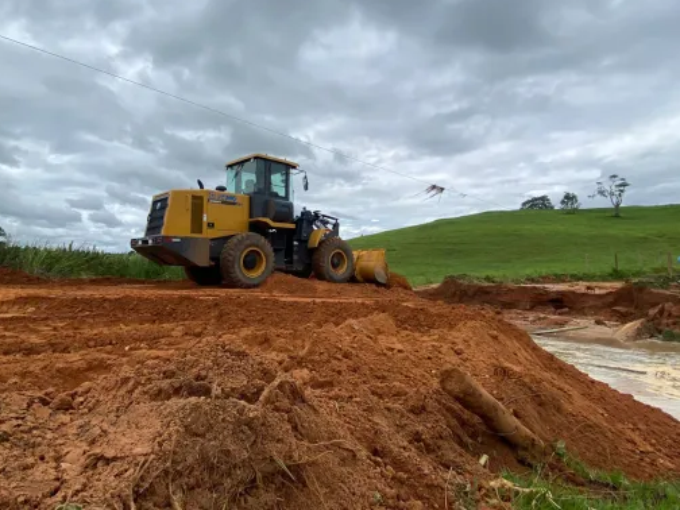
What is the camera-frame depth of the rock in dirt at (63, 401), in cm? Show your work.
Edge pixels: (50, 403), (73, 403)
True span across the line of sight ≈ 13.7 cm
Apparent span = 73 - 50 = 23 px
Focal length ≈ 540 px
Depth = focal length · true span / apparent span = 540 · 13.7 / 23 = 321.7 cm
